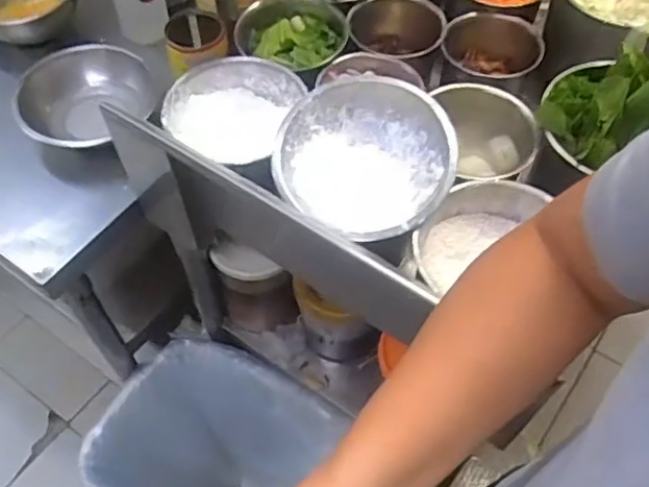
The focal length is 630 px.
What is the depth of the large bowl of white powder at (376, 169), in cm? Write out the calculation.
Endpoints: (271, 159), (458, 159)
True span: about 18.4 cm
Span in pixels = 458 - 271 = 187 px
Depth = focal length * true span / span in pixels = 630 * 18.4 / 187 = 62.0 cm
